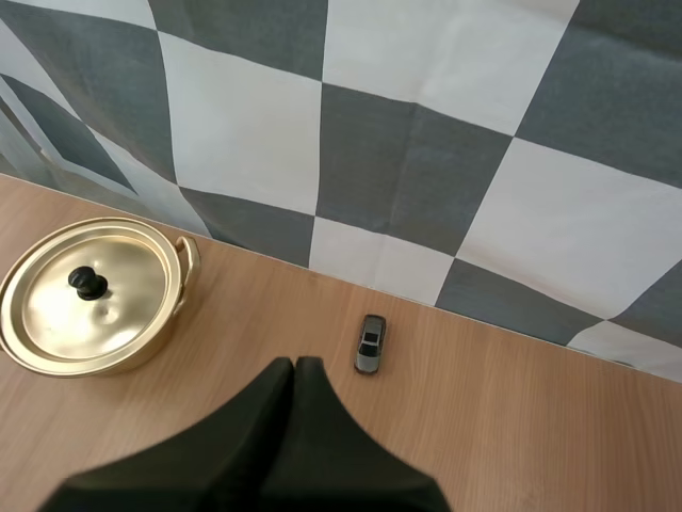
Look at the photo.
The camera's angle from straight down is 31°.
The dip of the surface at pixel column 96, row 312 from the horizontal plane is 7°.
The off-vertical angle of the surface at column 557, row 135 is 4°.
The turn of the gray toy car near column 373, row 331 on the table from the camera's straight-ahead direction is 8°.
